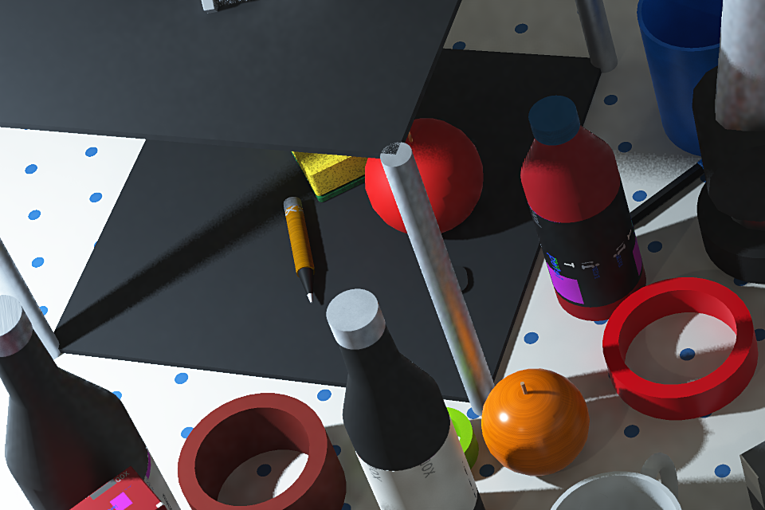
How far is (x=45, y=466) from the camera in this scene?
140.6cm

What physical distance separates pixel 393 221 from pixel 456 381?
0.414 feet

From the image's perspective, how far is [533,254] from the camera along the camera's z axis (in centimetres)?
167.8

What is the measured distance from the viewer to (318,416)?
1.579 m

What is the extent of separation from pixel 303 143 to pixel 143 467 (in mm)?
212

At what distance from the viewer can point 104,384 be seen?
1.704 meters

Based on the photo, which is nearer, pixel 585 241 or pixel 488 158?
pixel 585 241

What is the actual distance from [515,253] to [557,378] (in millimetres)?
161

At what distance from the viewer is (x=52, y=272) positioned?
178.5 centimetres

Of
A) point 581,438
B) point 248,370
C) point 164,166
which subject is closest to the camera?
point 581,438

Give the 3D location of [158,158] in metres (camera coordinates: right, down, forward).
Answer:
(-0.165, -0.071, 1.824)

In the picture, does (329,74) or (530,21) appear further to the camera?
(530,21)

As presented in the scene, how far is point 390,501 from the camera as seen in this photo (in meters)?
1.483

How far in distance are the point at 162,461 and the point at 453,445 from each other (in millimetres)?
261

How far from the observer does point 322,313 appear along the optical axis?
1690 mm

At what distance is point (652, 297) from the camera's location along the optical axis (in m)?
1.605

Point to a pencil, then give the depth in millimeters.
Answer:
(667, 193), 1679 millimeters

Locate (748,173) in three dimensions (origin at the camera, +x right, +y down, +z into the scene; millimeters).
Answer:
(228, -51, 1542)
